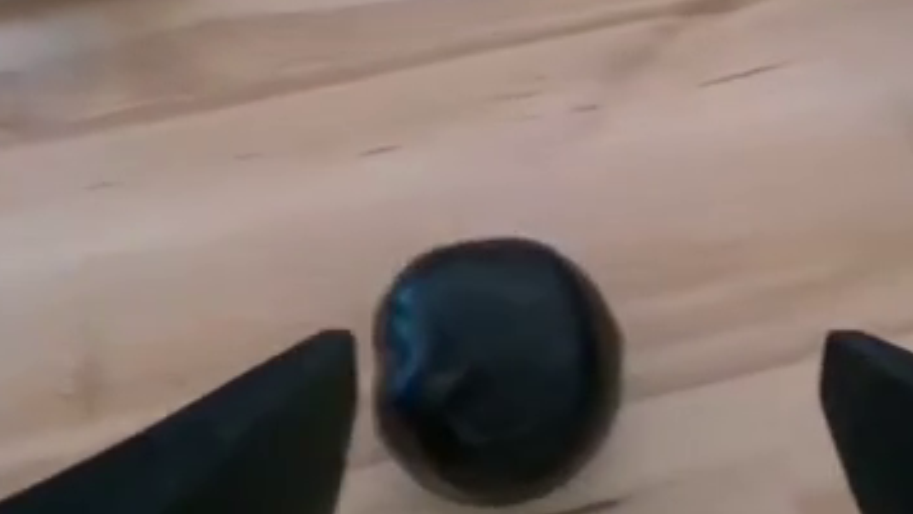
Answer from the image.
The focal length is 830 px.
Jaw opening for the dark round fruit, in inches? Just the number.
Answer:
2.0
